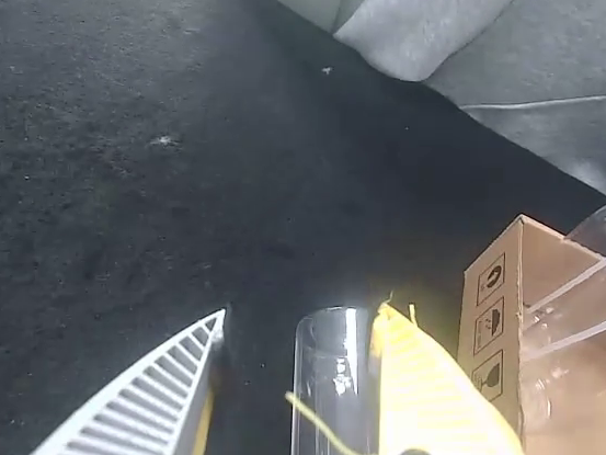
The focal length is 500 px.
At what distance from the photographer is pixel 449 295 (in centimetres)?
29.4

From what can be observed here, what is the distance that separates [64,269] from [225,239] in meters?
0.078

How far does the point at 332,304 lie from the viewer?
0.258m

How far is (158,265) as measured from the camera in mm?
234

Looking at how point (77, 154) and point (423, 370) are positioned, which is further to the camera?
point (77, 154)

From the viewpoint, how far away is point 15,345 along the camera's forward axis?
0.621 ft

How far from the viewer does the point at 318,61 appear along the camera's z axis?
404 millimetres

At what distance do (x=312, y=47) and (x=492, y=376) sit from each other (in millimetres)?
296

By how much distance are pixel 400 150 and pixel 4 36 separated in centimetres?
26.7

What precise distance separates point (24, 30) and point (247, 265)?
8.09 inches

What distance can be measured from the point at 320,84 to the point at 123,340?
0.831ft

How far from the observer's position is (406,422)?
90mm

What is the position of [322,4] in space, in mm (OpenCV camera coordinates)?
(16, -186, 419)

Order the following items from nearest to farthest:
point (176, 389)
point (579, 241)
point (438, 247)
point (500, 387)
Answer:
point (176, 389)
point (500, 387)
point (579, 241)
point (438, 247)

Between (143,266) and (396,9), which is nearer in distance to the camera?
(143,266)

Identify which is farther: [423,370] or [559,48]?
[559,48]

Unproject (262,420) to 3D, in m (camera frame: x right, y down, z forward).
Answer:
(-0.017, 0.080, 0.207)

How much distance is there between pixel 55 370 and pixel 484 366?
0.186 meters

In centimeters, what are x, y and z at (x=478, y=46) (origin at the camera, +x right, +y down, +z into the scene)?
(13.4, -13.8, 38.9)

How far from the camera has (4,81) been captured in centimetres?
26.9

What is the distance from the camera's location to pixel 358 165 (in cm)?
34.0

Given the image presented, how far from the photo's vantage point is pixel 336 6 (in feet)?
1.359

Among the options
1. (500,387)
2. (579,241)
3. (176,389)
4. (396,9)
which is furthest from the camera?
(396,9)
